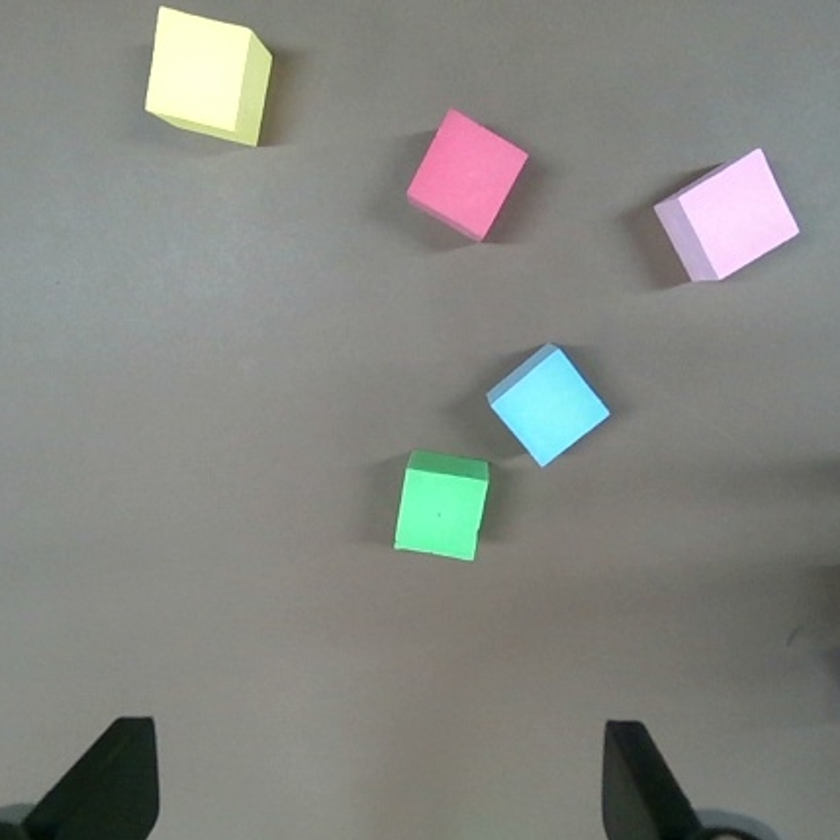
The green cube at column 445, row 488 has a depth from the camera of 54.5 cm.
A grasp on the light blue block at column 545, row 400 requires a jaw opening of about 6.2 cm.
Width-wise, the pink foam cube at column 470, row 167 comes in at 5.8 cm.
